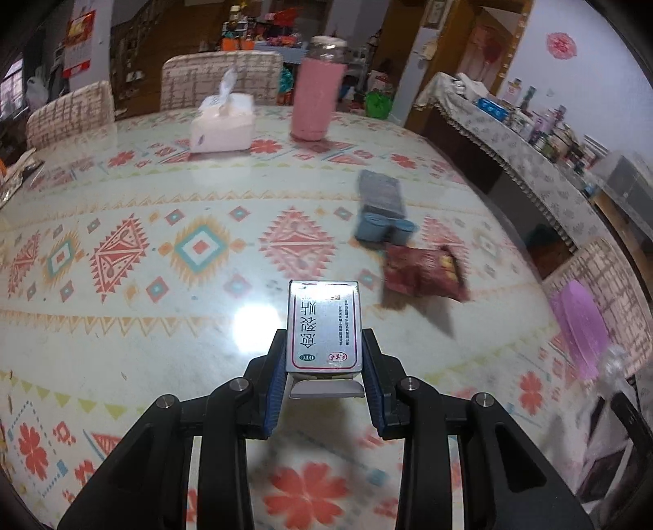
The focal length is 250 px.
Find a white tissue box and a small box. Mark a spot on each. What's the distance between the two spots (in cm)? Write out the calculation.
White tissue box: at (223, 127), depth ~ 28.6 cm
Small box: at (325, 345), depth ~ 10.8 cm
Gap in the image plane ~ 27.1 cm
Depth gap = 28.6 - 10.8 = 17.8 cm
Total distance = sqrt(gap in the image plane**2 + depth gap**2) = sqrt(27.1**2 + 17.8**2) = 32.4 cm
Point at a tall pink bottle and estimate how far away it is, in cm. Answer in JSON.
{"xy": [323, 69], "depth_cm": 28.3}
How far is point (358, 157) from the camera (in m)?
0.383
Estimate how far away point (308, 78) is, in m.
0.296
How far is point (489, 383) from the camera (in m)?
0.184
